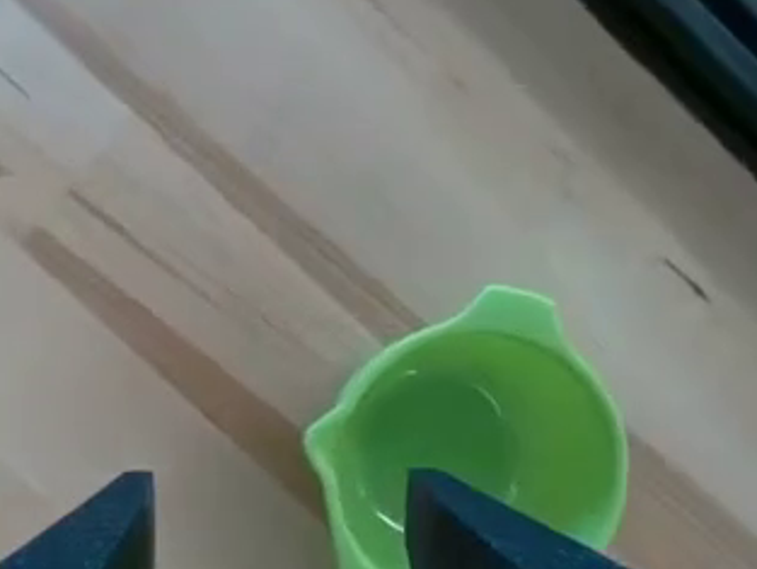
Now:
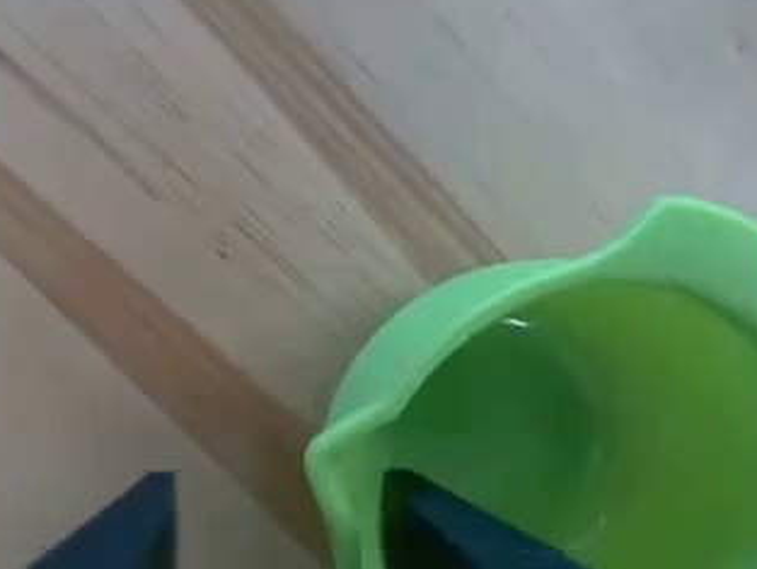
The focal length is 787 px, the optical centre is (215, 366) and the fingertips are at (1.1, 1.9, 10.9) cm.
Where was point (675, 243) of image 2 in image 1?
[497, 311]
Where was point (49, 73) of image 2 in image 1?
[154, 244]
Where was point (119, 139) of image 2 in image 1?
[193, 276]
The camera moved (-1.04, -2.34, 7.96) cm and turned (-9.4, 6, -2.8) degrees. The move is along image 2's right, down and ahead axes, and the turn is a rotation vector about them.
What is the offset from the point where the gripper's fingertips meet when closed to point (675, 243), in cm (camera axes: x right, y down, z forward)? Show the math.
Same point in image 1: (497, 311)
Lens distortion: small
Without the rotation = (497, 311) rotated by (9.4, -6, 2.8) degrees = (418, 194)
Shift in x = 418 − 675 = -257 px
Pixels from centre = 418 − 215 = 203 px
Depth = (focal length × move right − pixels from centre × move ahead) / shift = (787 × (-1.04) − 203 × 7.96) / (-257) = (-818.48 − 1615.88) / (-257) = -2434.36 / (-257) = 9.5 cm
Right of the camera = (x − centre x) × depth / focal length = (675 − 215) × 9.5 / 787 = 5.6 cm
Down from the camera = (y − centre y) × depth / focal length = (243 − 366) × 9.5 / 787 = -1.5 cm
From the fingertips = (right, down, depth) − fingertips = (5.6, -1.5, 9.5) − (1.1, 1.9, 10.9) = (4.5, -3.4, -1.4) cm
Between the fingers? no
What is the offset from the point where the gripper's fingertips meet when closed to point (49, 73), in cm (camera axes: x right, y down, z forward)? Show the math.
Same point in image 1: (154, 244)
Lens distortion: small
Without the rotation = (154, 244) rotated by (9.4, -6, 2.8) degrees = (75, 99)
Shift in x = 75 − 49 = 26 px
Pixels from centre = 75 − 215 = -140 px
Depth = (focal length × move right − pixels from centre × move ahead) / shift = (787 × (-1.04) − (-140) × 7.96) / 26 = (-818.48 − (-1114.4)) / 26 = 295.92 / 26 = 11.4 cm
Right of the camera = (x − centre x) × depth / focal length = (49 − 215) × 11.4 / 787 = -2.4 cm
Down from the camera = (y − centre y) × depth / focal length = (73 − 366) × 11.4 / 787 = -4.2 cm
From the fingertips = (right, down, depth) − fingertips = (-2.4, -4.2, 11.4) − (1.1, 1.9, 10.9) = (-3.5, -6.1, 0.5) cm
Between the fingers? no
